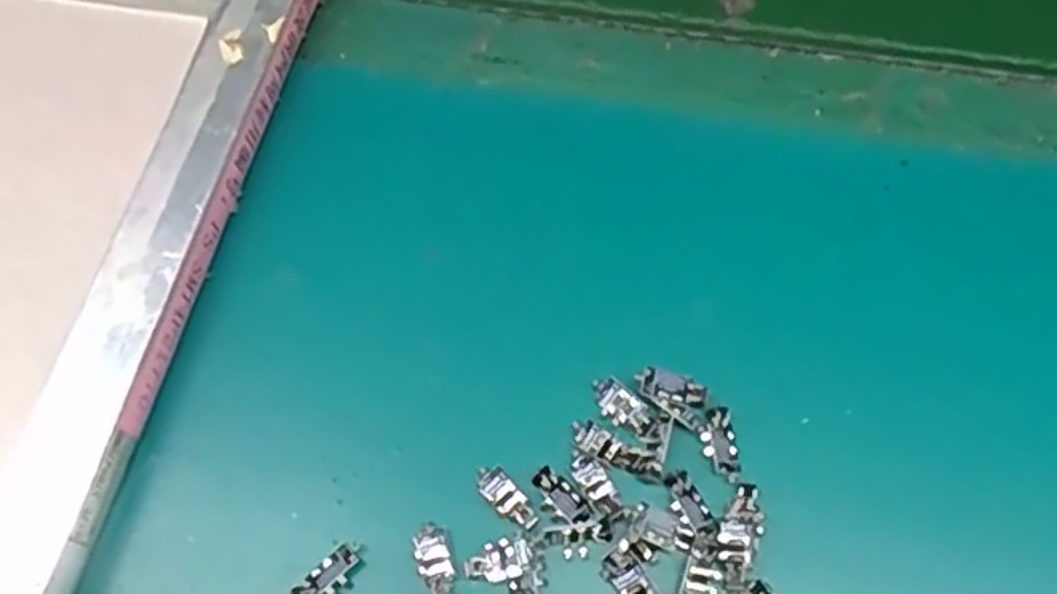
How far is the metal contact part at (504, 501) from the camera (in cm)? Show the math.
Endpoints: (481, 468), (532, 529)
Physical size ≈ 2.7 cm
Apparent size = √((532 − 481)² + (529 − 468)²) = 80 px
Focal length ≈ 900 px
Distance from the camera = focal length × physical size ÷ apparent size = 900 × 2.7 ÷ 80 = 30.4 cm
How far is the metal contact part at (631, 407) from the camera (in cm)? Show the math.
Endpoints: (592, 382), (661, 435)
Physical size ≈ 3.1 cm
Apparent size = √((661 − 592)² + (435 − 382)²) = 87 px
Distance from the camera = focal length × physical size ÷ apparent size = 900 × 3.1 ÷ 87 = 32.1 cm
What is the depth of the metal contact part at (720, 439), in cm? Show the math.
Endpoints: (713, 406), (731, 482)
Physical size ≈ 2.7 cm
Apparent size = √((731 − 713)² + (482 − 406)²) = 78 px
Distance from the camera = focal length × physical size ÷ apparent size = 900 × 2.7 ÷ 78 = 31.2 cm
